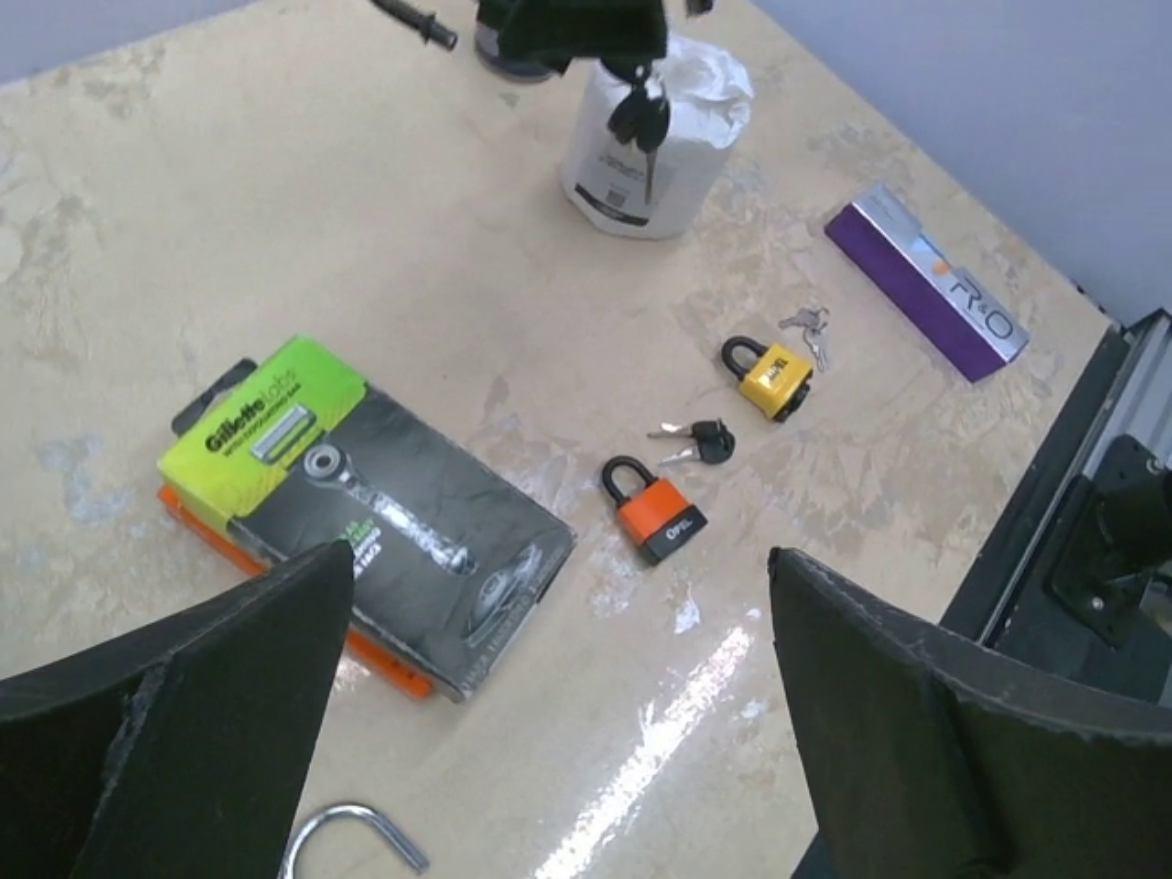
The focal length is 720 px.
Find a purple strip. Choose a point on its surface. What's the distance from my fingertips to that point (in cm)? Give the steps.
Where the fingertips would meet: pixel (558, 563), depth ≈ 14.8 cm
Purple strip: pixel (931, 288), depth ≈ 59.0 cm
Ahead = object depth - fingertip depth = 59.0 - 14.8 = 44.2 cm
Right of the fingertips ≈ 28.5 cm
Down from the fingertips ≈ -15.5 cm
Distance = √(ahead² + right² + down²) = √(44.2² + 28.5² + (-15.5)²) = 54.8 cm
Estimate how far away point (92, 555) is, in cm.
37.0
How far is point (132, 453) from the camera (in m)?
0.395
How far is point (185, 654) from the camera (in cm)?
8.8
